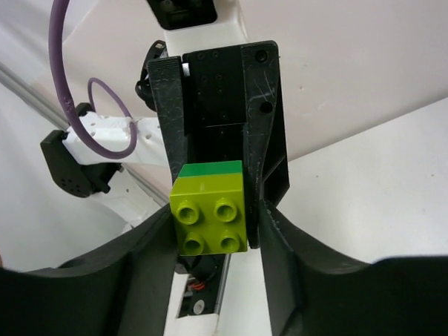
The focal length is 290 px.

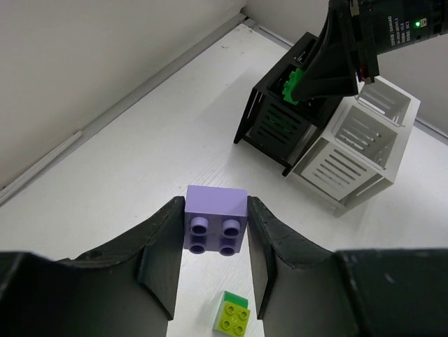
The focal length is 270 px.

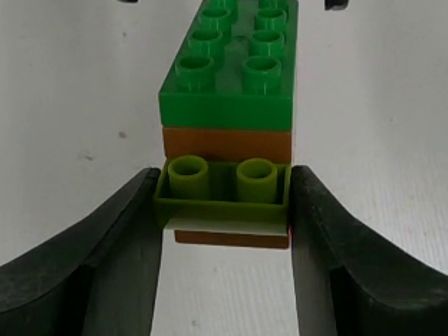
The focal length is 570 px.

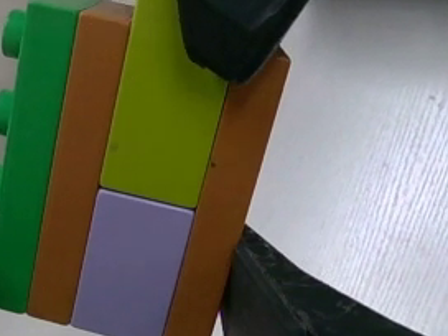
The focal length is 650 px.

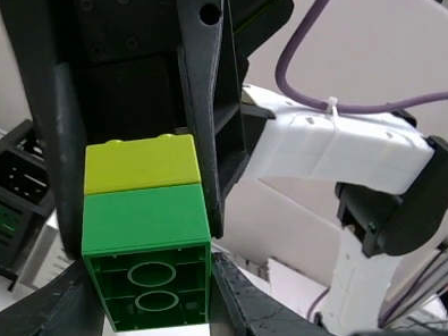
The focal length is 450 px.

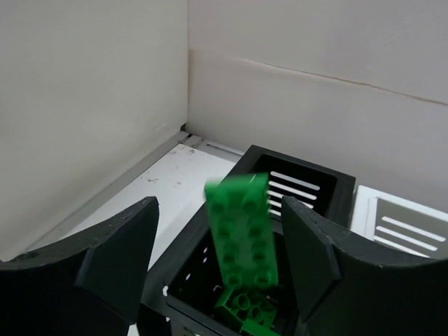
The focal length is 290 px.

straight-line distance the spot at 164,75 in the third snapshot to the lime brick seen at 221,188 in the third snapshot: 259mm
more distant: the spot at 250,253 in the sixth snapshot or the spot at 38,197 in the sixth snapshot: The spot at 38,197 in the sixth snapshot
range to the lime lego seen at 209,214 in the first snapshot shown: 131mm
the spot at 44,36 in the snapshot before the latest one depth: 156mm
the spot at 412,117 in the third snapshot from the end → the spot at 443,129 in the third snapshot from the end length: 20mm
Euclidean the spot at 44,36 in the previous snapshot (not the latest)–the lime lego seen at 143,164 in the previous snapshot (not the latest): 70mm
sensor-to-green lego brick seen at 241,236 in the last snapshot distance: 141mm
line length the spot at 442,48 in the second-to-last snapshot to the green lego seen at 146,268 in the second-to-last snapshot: 776mm
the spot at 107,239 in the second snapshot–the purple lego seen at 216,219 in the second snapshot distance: 288mm
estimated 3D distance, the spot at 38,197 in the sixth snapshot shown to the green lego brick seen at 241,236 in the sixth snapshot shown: 305mm
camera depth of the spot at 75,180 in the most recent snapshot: 383mm
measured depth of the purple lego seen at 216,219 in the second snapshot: 131mm
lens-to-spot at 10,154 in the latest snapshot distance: 294mm
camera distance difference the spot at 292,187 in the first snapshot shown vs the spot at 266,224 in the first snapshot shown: 585mm
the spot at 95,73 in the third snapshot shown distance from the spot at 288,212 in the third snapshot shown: 288mm
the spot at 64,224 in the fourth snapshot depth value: 124mm
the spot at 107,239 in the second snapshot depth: 365mm
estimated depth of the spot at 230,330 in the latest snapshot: 148mm
